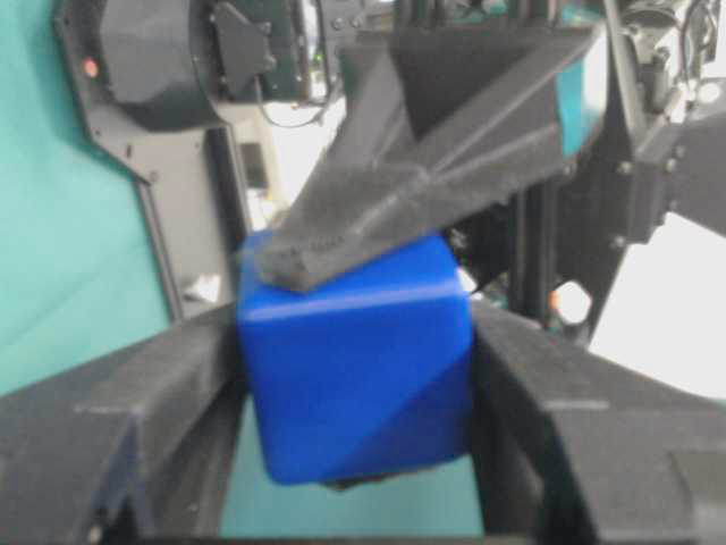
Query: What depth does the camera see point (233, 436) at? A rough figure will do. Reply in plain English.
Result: 14 centimeters, roughly.
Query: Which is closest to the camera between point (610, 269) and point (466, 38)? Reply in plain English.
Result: point (466, 38)
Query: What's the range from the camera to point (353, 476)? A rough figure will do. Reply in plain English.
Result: I'd say 13 centimeters.
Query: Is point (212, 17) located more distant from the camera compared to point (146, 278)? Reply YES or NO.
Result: NO
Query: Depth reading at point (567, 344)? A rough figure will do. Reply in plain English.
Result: It's about 12 centimeters away.
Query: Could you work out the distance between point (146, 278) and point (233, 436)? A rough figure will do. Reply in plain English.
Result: About 50 centimeters, straight-line.
